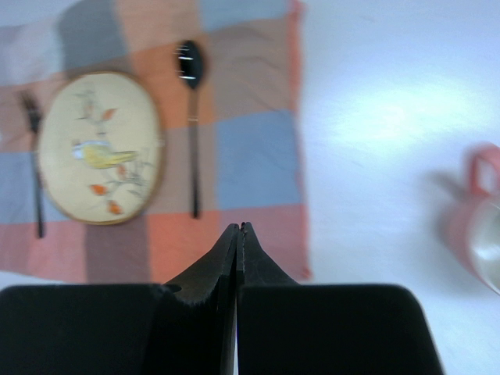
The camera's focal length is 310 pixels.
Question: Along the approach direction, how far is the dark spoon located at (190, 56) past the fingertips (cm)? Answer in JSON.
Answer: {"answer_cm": 26.2}

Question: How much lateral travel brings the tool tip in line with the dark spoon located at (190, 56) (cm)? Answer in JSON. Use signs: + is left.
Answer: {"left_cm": 6.3}

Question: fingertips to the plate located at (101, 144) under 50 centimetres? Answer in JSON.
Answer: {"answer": true}

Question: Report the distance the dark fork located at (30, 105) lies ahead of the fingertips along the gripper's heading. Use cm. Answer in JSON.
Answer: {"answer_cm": 28.6}

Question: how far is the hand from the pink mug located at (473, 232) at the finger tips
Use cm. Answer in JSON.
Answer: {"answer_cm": 21.7}

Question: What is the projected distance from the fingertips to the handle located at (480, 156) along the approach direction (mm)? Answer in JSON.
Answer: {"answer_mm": 124}

